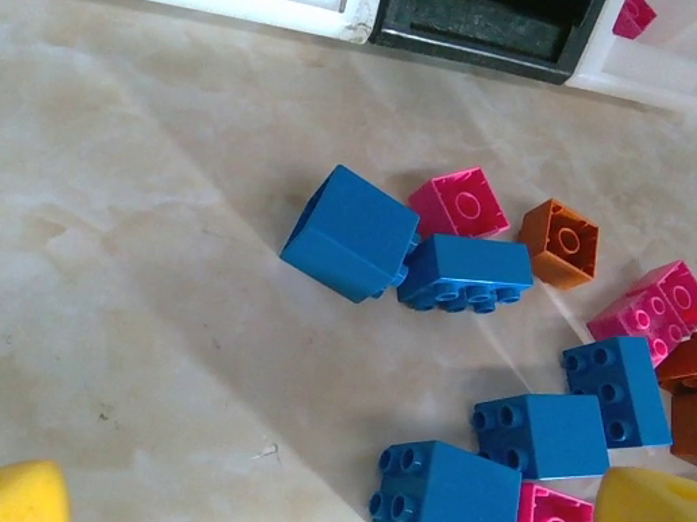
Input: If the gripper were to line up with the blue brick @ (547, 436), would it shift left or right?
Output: right
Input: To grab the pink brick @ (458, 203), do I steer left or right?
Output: right
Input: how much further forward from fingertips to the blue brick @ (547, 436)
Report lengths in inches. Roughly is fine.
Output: 3 in
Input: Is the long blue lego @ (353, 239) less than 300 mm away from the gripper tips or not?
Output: yes
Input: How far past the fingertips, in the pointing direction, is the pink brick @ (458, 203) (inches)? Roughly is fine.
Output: 6 in
